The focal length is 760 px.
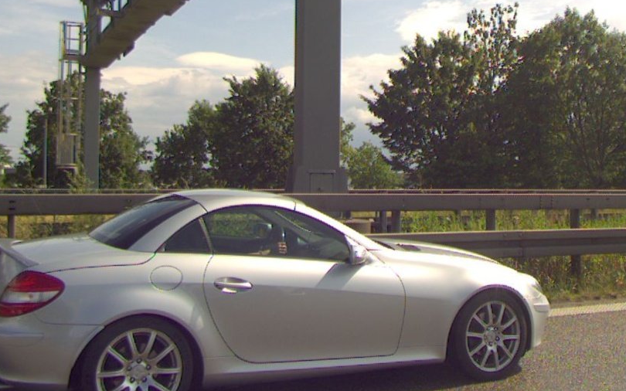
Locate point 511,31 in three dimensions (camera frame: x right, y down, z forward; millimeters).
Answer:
(10339, -8196, 38752)

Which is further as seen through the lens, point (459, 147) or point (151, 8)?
point (459, 147)

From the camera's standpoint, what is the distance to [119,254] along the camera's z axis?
14.2ft

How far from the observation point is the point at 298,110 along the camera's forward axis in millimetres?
9015

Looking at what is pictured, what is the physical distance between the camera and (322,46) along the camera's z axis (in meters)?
9.10

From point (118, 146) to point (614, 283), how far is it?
3703 cm

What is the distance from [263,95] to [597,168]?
18567 millimetres

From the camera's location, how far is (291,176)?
899 centimetres

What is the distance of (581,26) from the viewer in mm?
40244

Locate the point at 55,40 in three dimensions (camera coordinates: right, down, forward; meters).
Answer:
(-9.08, -5.30, 27.16)

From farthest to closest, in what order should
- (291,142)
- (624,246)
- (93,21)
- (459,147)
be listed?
(459,147), (93,21), (624,246), (291,142)

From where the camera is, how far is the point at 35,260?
4.19m

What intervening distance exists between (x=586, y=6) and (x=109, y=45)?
26.6 meters

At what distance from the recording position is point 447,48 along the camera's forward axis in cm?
3864

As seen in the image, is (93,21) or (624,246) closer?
(624,246)

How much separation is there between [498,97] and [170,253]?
35.8 m

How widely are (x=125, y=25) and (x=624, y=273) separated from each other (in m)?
16.0

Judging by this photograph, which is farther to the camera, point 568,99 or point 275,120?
point 275,120

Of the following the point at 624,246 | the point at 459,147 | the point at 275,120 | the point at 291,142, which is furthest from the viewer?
the point at 275,120

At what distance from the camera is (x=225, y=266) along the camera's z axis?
4.63 meters

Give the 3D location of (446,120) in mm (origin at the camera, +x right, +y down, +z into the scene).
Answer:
(6723, -3602, 37750)

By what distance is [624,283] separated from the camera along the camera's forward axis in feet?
30.1

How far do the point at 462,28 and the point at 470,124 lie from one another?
6.56 meters
